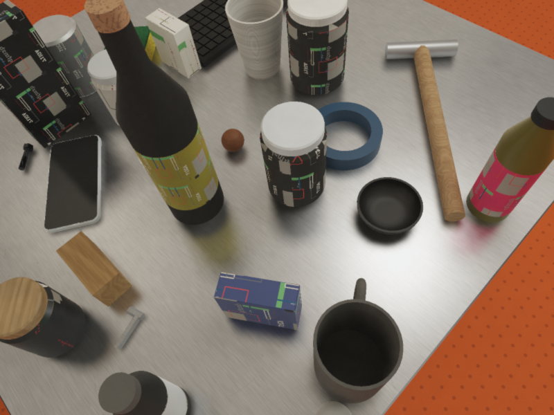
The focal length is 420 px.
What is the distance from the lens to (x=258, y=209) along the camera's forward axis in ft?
1.878

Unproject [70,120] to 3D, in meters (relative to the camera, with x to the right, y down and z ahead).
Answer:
(-0.328, -0.138, 0.666)

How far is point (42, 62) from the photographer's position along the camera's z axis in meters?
0.583

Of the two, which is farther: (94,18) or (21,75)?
(21,75)

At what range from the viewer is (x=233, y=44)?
2.437 ft

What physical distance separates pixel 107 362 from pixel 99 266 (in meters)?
0.110

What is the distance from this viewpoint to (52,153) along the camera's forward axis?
643 millimetres

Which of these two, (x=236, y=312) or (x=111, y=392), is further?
(x=236, y=312)

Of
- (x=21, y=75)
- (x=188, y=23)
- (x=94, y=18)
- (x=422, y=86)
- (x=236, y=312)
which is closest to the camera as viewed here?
(x=94, y=18)

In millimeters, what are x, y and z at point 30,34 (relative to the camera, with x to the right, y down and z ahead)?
(-323, -227, 551)

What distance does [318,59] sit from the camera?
23.79 inches

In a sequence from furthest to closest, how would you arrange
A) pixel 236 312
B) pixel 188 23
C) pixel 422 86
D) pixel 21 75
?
pixel 188 23 → pixel 422 86 → pixel 21 75 → pixel 236 312

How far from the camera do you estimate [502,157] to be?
0.449m

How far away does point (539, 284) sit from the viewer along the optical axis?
1.200 m

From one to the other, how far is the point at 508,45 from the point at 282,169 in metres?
0.481

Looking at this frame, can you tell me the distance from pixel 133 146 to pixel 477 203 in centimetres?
41.2

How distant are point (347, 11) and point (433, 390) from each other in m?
0.950

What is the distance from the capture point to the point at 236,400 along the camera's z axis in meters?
0.453

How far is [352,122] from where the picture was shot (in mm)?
636

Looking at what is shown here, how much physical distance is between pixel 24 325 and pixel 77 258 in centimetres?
10.8

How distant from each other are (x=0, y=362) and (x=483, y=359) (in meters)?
1.092

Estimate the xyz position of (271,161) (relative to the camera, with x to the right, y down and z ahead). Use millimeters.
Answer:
(-7, -54, 493)
